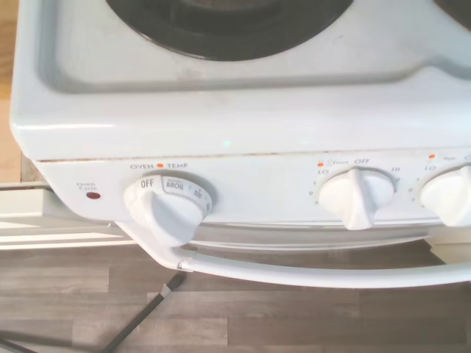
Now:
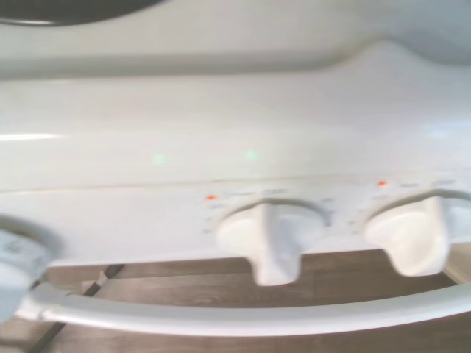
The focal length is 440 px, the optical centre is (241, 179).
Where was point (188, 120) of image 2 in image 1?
[317, 111]
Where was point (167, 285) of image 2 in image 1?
[223, 299]
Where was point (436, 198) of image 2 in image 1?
[467, 167]
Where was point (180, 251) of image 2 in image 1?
[288, 211]
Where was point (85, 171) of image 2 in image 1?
[254, 143]
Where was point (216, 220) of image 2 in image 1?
[320, 183]
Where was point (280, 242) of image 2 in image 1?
[364, 194]
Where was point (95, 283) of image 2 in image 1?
[159, 294]
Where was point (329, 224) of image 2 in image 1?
[396, 190]
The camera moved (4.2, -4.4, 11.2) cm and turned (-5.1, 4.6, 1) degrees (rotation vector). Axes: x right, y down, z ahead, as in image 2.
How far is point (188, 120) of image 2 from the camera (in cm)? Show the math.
Match in image 1: (317, 111)
Lens distortion: small
Without the rotation = (317, 111) rotated by (5.1, -4.6, -1) degrees = (281, 70)
Disparity in x = 281 - 188 = 93 px
Pixels from centre = 281 - 241 = 40 px
Depth = (focal length × move right - pixels from centre × move ahead) / disparity = (440 × 4.2 - 40 × 11.2) / 93 = (1848 - 448) / 93 = 1400 / 93 = 15.1 cm
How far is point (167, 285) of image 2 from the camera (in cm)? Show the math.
Match in image 1: (223, 299)
Lens distortion: small
Without the rotation = (223, 299) rotated by (5.1, -4.6, -1) degrees = (190, 259)
Disparity in y = 259 - 285 = -26 px
Pixels from centre = 259 - 179 = 80 px
Depth = (focal length × move down - pixels from centre × move ahead) / disparity = (440 × (-4.4) - 80 × 11.2) / (-26) = (-1936 - 896) / (-26) = -2832 / (-26) = 108.9 cm
